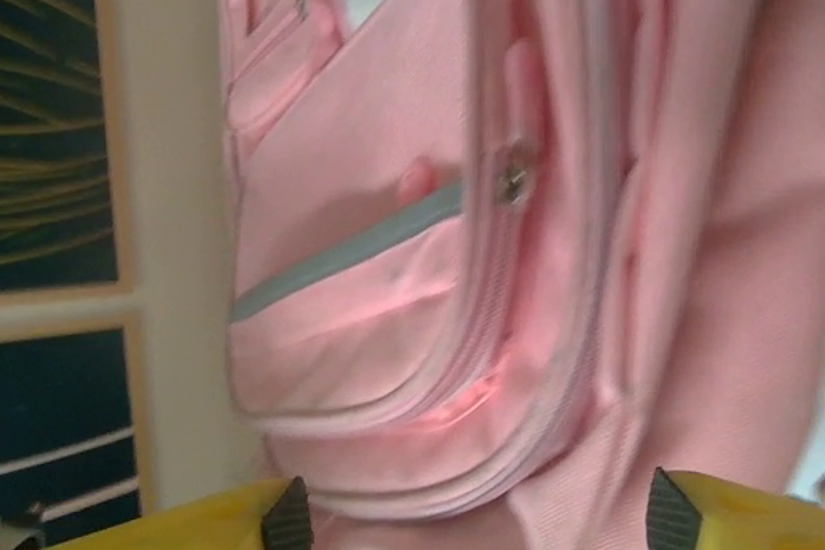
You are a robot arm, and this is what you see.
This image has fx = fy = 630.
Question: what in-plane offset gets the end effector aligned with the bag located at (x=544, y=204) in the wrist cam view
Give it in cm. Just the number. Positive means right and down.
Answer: [1.8, -1.7]

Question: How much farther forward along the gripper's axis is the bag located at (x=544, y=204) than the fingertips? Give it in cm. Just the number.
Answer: 8.4

